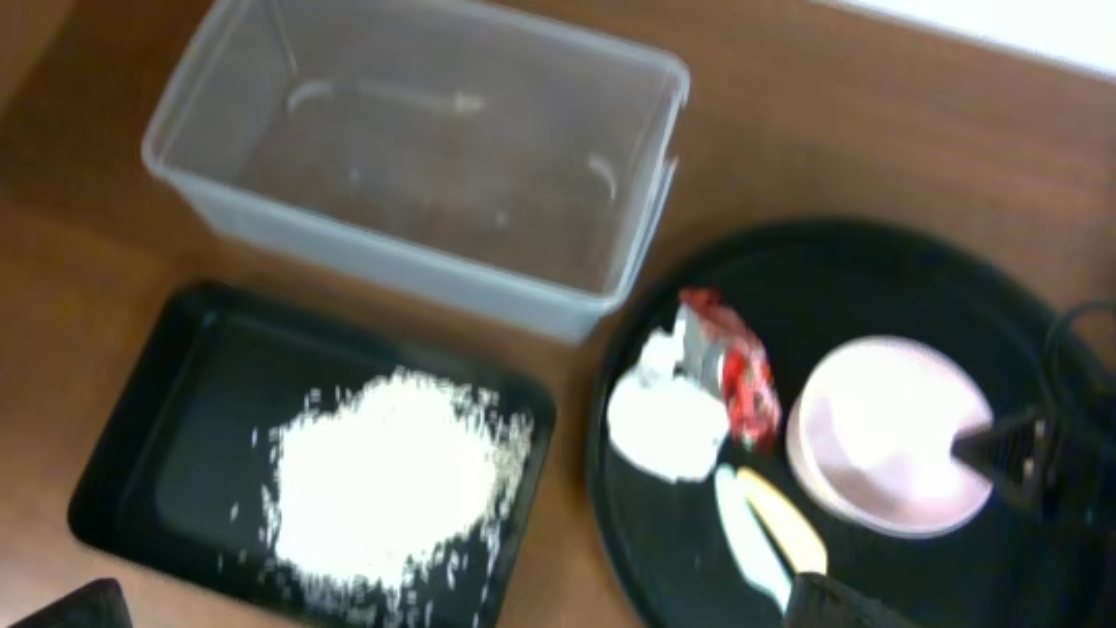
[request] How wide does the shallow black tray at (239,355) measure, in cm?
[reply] approx. 19.0 cm
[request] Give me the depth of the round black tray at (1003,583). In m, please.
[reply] approx. 0.425 m
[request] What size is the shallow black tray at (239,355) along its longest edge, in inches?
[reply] approx. 10.8 in
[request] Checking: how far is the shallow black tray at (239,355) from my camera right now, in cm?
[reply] approx. 47.5 cm
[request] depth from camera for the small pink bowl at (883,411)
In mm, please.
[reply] approx. 454 mm
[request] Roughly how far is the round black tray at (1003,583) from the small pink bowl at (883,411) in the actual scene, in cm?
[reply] approx. 12.7 cm
